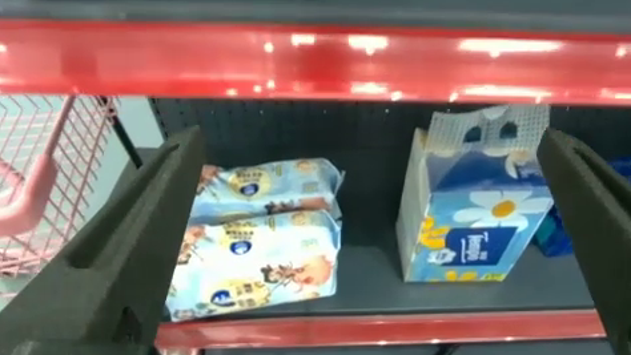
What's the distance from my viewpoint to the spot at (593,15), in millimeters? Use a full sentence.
The spot at (593,15) appears at a camera distance of 240 millimeters.

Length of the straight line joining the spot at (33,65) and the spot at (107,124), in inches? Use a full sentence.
The spot at (33,65) and the spot at (107,124) are 16 inches apart.

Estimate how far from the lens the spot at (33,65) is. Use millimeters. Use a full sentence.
The spot at (33,65) sits 246 millimeters from the camera.

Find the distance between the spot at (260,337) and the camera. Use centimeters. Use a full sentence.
The z-distance from the camera to the spot at (260,337) is 58 centimeters.

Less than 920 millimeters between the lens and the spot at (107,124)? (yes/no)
Yes.

